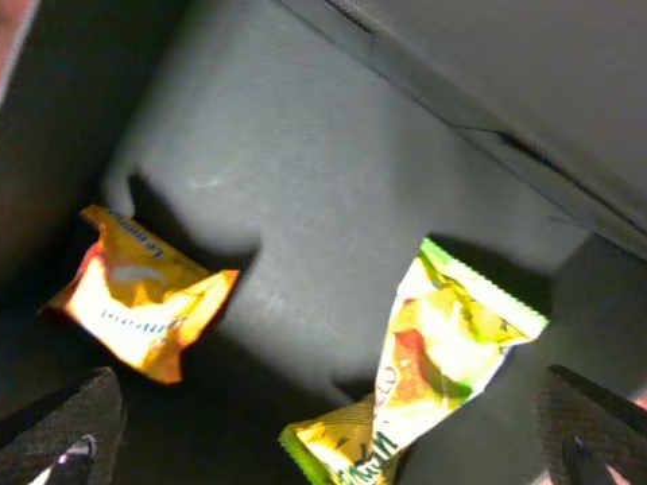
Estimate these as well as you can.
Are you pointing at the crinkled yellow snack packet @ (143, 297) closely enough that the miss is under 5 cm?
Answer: No.
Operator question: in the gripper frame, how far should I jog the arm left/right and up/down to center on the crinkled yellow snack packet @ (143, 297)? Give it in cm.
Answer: Left: 7.3 cm, then down: 2.4 cm.
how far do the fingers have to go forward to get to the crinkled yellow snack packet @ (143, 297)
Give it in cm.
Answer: Approx. 8.0 cm.
